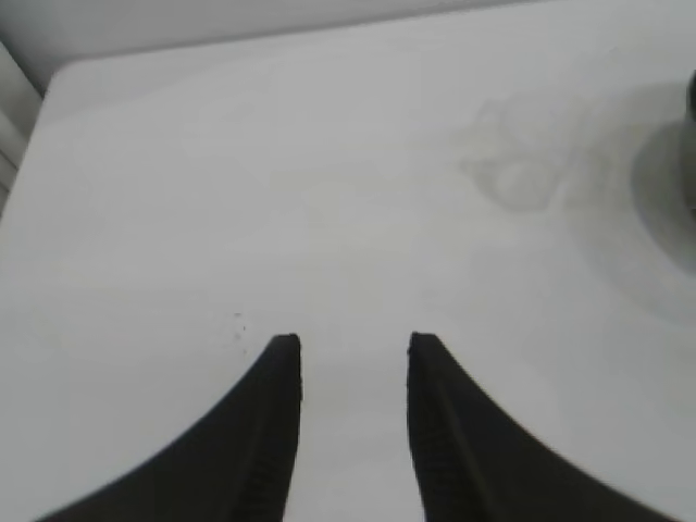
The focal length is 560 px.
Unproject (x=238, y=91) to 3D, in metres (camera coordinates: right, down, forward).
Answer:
(-0.099, -0.132, 0.481)

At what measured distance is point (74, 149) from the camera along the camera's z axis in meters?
0.454

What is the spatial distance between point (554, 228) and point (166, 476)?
1.124 ft

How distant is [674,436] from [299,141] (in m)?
0.313

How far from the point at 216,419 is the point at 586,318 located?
0.968 feet

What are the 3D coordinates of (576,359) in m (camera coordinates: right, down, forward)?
(0.126, 0.064, 0.320)

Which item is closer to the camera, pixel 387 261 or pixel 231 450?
pixel 231 450

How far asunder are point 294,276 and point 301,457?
0.114 m

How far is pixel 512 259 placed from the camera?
36.2 cm

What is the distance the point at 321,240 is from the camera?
38.3cm

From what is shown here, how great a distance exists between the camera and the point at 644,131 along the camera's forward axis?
0.418 metres

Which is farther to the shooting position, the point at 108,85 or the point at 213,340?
the point at 108,85

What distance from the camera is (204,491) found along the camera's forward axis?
66 mm

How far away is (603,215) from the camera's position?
376 millimetres

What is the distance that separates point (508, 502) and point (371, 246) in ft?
1.031

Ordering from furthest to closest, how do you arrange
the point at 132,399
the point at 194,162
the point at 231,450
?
the point at 194,162
the point at 132,399
the point at 231,450

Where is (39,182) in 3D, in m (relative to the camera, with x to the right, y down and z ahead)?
(-0.243, -0.049, 0.436)

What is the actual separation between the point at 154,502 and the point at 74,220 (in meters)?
0.395

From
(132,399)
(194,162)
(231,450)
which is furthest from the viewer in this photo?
(194,162)

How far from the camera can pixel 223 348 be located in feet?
1.123

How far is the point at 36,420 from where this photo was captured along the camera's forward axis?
0.326 m

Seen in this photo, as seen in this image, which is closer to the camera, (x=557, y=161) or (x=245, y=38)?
(x=557, y=161)

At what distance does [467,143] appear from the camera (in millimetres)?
425
